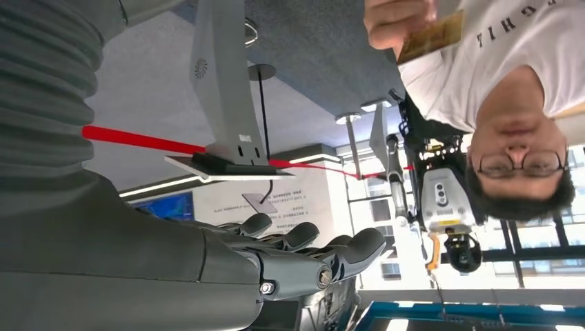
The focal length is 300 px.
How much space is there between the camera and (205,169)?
48.78 inches

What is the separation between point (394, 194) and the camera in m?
1.979
